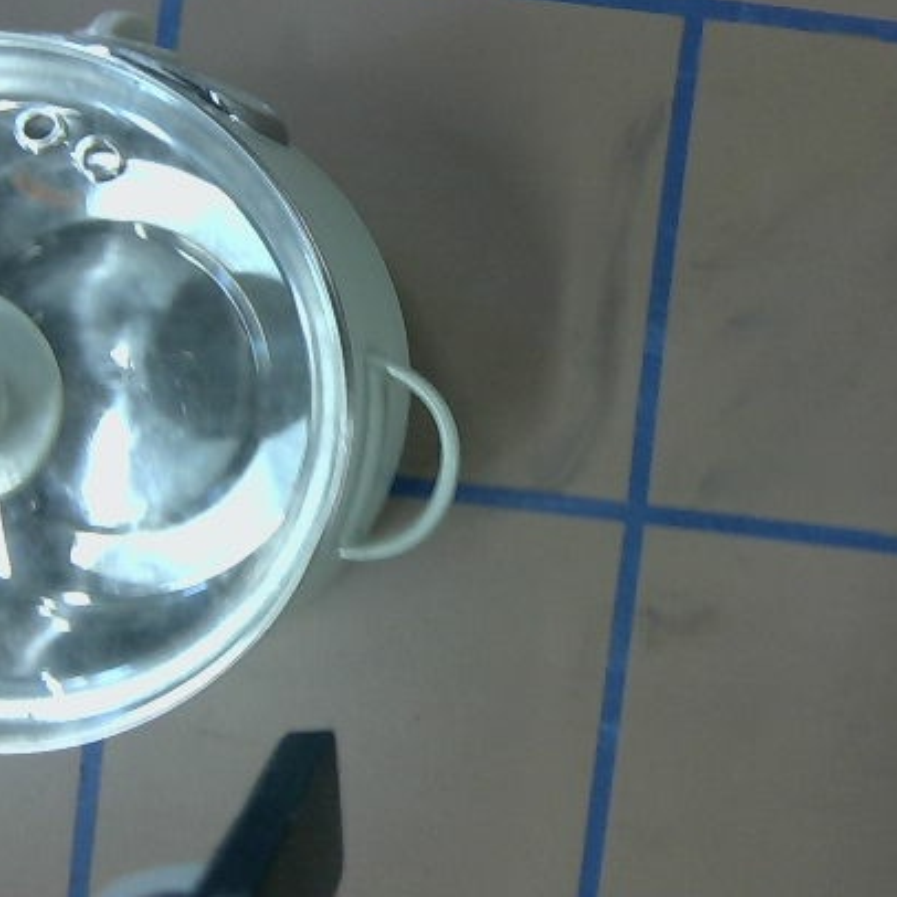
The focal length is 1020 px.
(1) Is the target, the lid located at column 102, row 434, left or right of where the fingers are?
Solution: Left
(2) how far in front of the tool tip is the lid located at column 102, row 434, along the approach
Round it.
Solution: ~0.22 m
